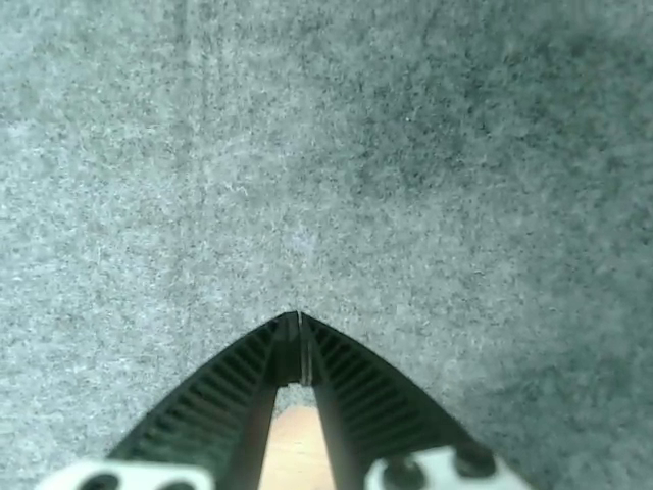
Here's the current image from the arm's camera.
depth to the point at (474, 374) (cm) = 20
camera depth of the point at (467, 303) (cm) = 19
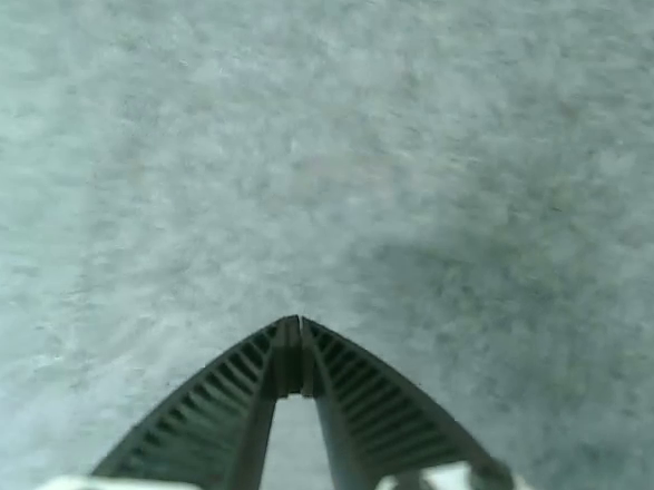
depth to the point at (198, 313) (cm) = 22
camera depth of the point at (350, 278) (cm) = 21
